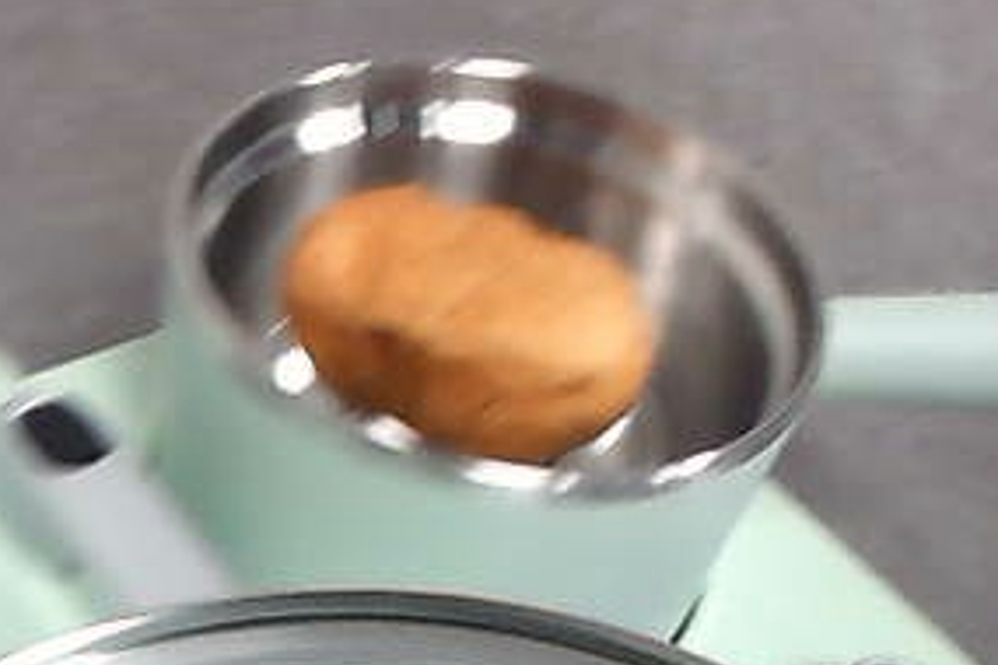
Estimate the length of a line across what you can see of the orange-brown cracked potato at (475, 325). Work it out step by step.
Real size: about 9.2 cm
Edge pixels: (294, 244), (636, 398)
Size in pixels = sqrt((636 - 294)^2 + (398 - 244)^2) = 375 px
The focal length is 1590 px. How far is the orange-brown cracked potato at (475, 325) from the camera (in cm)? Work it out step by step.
Depth = focal length * real size / size in pixels = 1590 * 9.2 / 375 = 39.0 cm
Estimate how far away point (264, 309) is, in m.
0.41
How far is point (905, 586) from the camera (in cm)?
51.6
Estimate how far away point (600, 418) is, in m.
0.39
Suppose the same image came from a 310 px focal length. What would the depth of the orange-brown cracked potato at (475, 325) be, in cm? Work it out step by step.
Depth = focal length * real size / size in pixels = 310 * 9.2 / 375 = 7.6 cm
